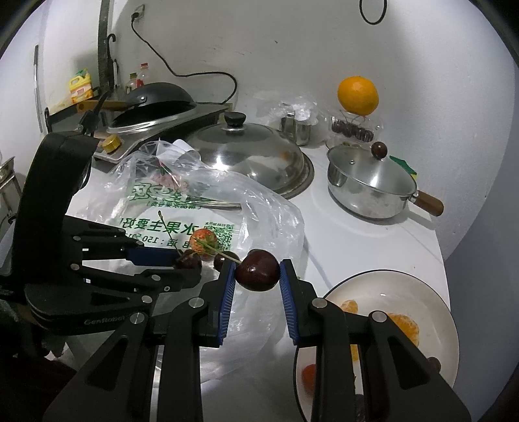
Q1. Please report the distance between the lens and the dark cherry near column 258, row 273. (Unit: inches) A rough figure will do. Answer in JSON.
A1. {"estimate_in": 4}

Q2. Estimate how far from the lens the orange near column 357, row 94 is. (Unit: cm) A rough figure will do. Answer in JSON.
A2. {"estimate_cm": 31}

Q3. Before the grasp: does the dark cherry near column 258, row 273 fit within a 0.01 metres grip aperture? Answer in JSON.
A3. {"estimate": false}

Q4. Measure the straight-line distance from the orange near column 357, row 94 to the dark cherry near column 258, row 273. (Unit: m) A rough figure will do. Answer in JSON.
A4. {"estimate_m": 0.39}

